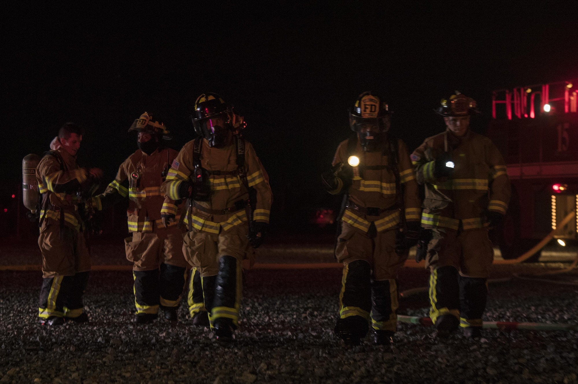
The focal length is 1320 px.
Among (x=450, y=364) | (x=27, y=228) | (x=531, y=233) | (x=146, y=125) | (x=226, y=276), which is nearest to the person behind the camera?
(x=450, y=364)

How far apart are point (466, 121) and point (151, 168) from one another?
3288 millimetres

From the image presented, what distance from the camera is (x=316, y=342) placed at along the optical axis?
10461 mm

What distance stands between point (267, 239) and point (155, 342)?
38.8 metres

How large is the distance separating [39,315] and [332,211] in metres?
46.5

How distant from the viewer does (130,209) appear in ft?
43.7

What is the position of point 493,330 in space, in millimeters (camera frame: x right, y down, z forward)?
(1807, 1227, 11656)

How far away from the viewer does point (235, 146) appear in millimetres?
11227

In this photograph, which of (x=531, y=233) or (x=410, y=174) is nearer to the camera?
(x=410, y=174)

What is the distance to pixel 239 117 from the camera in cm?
1164

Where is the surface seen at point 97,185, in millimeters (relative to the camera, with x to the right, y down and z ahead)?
(-1831, -66, 12609)

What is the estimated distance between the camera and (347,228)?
10.8 meters

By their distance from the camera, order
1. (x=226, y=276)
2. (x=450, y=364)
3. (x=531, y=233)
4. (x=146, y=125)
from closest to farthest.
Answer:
(x=450, y=364) → (x=226, y=276) → (x=146, y=125) → (x=531, y=233)

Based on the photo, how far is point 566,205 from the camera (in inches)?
1077

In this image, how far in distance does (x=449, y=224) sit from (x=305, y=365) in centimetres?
313

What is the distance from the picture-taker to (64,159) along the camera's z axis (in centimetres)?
1323

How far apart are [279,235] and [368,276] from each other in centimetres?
4565

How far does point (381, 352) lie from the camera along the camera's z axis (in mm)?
9648

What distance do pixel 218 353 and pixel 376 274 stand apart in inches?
67.4

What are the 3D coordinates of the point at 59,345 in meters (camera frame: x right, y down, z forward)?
(-1.77, 1.19, 10.20)

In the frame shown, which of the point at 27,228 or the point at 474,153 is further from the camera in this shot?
the point at 27,228

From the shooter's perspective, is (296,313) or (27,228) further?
(27,228)

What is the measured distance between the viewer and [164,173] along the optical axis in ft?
42.9
